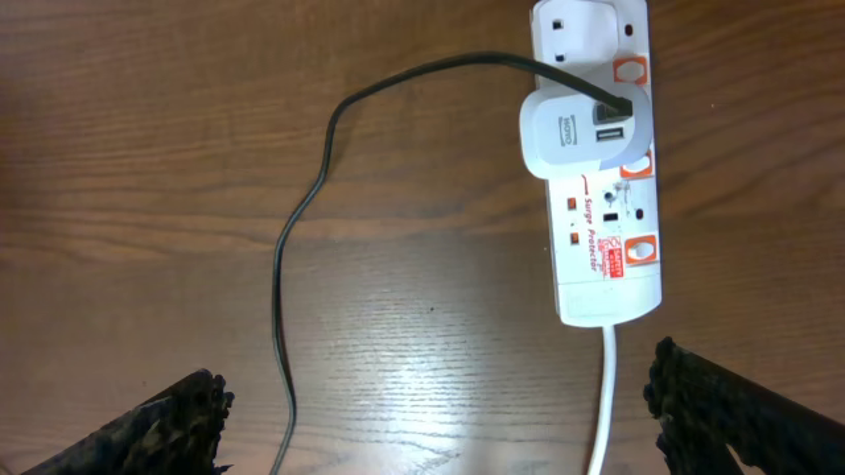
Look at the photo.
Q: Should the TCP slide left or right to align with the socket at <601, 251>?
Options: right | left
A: right
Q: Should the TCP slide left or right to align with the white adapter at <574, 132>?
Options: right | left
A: right
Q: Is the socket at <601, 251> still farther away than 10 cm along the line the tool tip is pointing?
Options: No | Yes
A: Yes
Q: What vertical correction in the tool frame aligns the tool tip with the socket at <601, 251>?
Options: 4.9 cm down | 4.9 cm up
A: 4.9 cm down
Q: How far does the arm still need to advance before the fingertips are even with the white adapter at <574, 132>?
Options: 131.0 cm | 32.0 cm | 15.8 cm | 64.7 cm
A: 15.8 cm
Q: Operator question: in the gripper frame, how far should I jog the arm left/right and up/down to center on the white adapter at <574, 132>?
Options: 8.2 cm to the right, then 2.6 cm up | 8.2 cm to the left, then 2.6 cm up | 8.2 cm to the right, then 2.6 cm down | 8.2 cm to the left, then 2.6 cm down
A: 8.2 cm to the right, then 2.6 cm up
